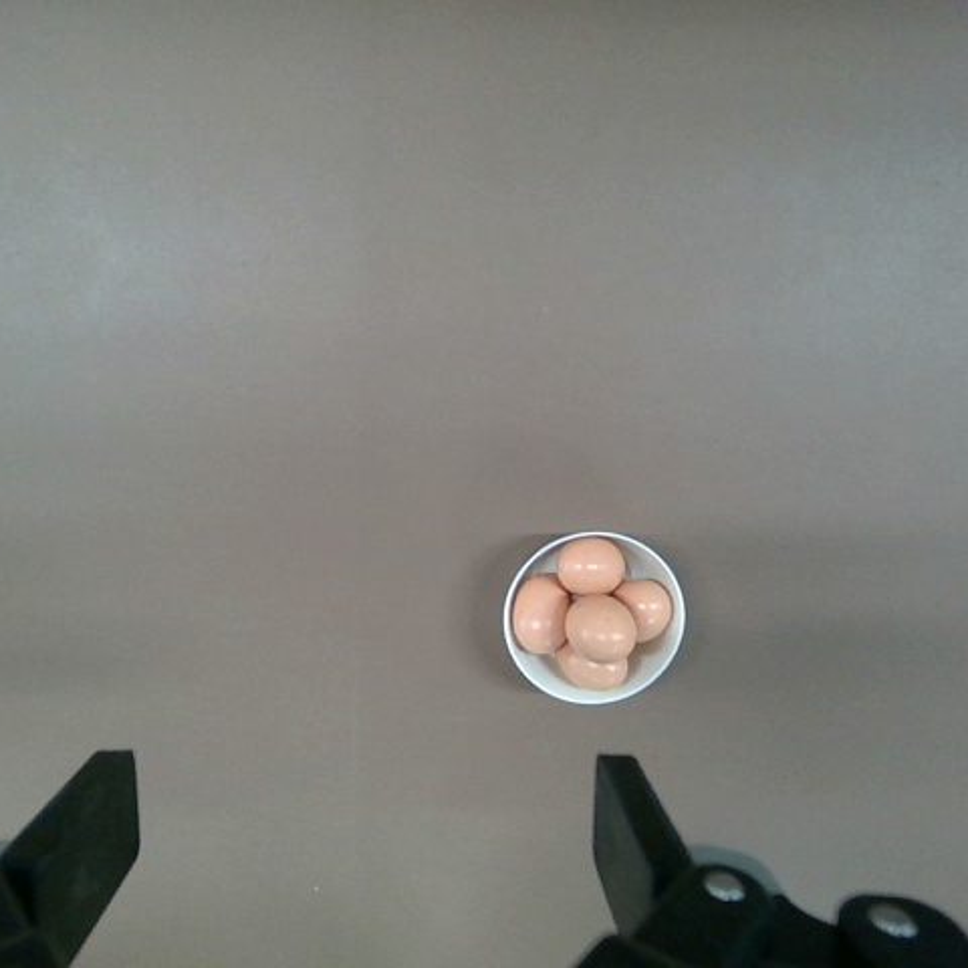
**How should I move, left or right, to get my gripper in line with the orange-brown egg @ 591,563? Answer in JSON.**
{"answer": "right"}

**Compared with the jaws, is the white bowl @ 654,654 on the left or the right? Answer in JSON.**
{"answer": "right"}

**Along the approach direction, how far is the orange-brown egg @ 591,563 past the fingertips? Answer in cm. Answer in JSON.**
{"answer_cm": 33.7}

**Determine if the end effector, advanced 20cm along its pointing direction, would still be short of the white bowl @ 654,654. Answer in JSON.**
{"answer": true}

